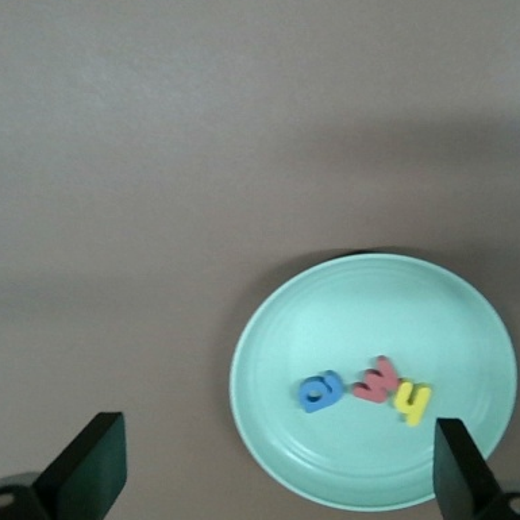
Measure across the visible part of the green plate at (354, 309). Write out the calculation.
Real size ≈ 19.9 cm
Opposite edges: (261, 464), (481, 296)
Size in the image = √((481 - 261)² + (464 - 296)²) = 277 px
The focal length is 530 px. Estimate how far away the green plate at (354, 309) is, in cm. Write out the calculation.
Depth = focal length × real size / size in the image = 530 × 19.9 / 277 = 38.1 cm
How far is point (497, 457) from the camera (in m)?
0.409
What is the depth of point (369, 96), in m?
0.345
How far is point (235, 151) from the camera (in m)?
0.353
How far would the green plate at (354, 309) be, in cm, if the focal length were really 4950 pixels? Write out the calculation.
Depth = focal length × real size / size in the image = 4950 × 19.9 / 277 = 355.6 cm
